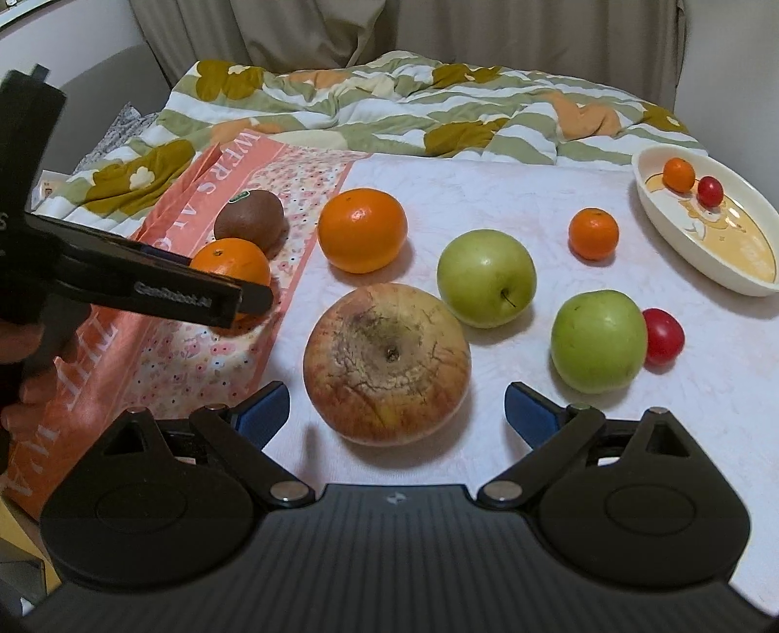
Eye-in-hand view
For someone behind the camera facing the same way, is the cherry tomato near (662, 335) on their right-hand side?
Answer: yes
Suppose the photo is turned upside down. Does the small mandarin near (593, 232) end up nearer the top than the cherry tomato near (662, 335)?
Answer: no
